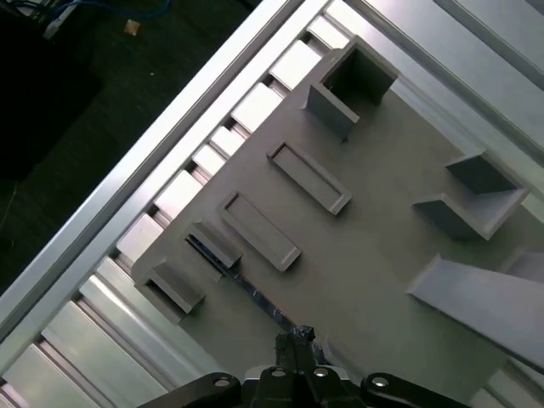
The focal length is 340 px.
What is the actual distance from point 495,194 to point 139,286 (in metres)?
0.214

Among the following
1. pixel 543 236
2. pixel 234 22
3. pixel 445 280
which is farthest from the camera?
pixel 234 22

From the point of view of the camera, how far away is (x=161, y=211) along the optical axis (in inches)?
9.13

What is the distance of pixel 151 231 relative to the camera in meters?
0.229

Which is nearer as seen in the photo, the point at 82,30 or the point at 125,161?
the point at 125,161

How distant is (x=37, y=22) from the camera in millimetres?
852

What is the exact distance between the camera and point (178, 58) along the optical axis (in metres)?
1.075

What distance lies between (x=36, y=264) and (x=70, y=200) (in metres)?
0.969

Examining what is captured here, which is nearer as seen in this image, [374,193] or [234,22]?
[374,193]

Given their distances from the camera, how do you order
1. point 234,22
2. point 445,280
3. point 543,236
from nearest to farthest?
1. point 445,280
2. point 543,236
3. point 234,22

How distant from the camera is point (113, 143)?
42.08 inches

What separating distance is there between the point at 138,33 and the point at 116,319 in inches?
44.12

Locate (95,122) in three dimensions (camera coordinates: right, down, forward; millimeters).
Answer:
(-563, -276, 1074)

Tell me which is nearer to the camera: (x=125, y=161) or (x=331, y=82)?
(x=331, y=82)

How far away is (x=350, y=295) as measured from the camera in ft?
0.708

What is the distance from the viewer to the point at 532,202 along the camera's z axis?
219mm

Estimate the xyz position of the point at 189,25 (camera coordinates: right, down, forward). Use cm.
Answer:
(-26.4, -59.1, 108.0)

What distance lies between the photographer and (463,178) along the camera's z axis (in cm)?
20.9

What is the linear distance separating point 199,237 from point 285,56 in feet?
0.444

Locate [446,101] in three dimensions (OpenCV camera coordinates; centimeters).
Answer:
(11.8, -7.2, 22.3)

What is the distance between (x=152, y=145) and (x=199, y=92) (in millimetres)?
49

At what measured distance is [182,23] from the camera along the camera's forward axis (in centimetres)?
108.1

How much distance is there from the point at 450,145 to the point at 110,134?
1.079 m
